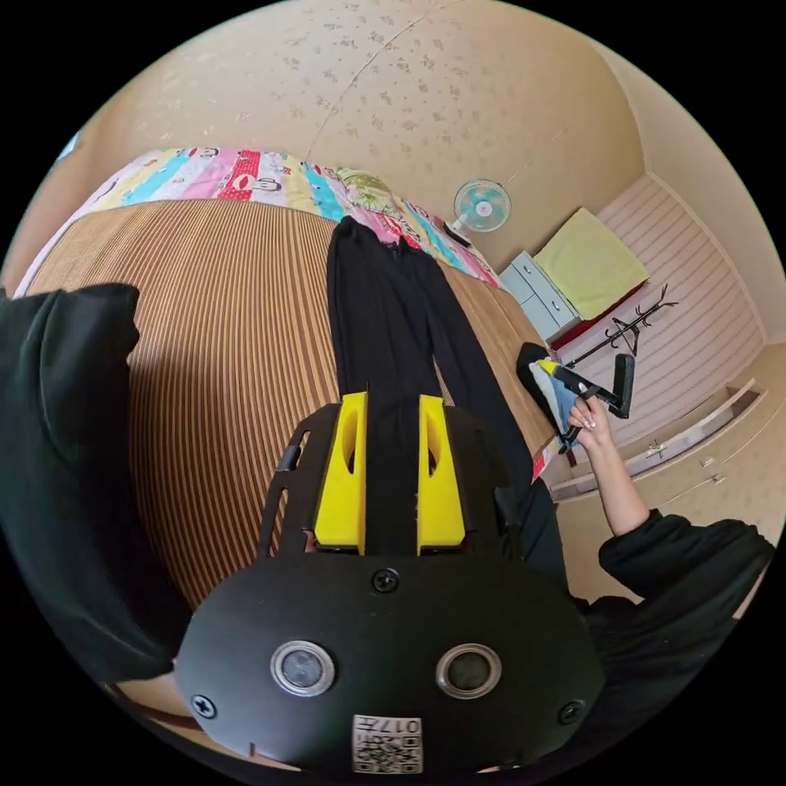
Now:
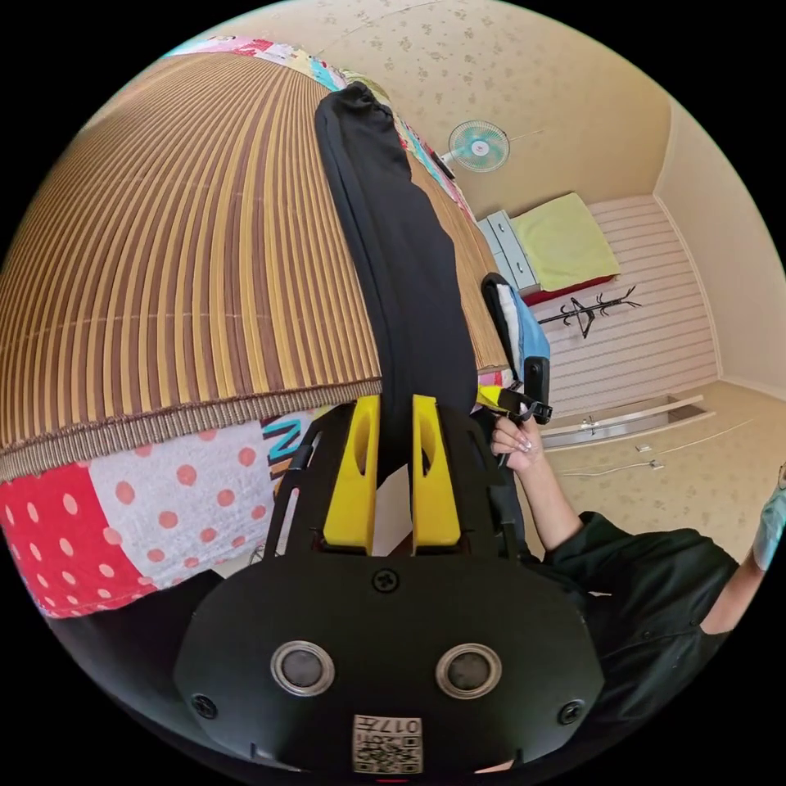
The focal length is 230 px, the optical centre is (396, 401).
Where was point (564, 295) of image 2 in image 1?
[605, 318]
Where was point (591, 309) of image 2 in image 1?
[634, 324]
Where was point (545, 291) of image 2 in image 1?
[586, 320]
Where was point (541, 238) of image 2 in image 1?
[568, 268]
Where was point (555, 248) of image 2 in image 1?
[583, 273]
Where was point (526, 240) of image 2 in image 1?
[554, 274]
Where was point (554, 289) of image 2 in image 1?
[594, 316]
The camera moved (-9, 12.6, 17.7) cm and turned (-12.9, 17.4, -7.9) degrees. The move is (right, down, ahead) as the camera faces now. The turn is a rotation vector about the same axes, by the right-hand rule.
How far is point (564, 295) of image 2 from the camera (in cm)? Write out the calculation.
Match in image 1: (605, 318)
Lens distortion: too large to triangulate
Estimated depth ~ 217.7 cm
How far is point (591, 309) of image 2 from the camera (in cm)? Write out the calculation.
Match in image 1: (634, 324)
Lens distortion: too large to triangulate
Estimated depth ~ 200.0 cm
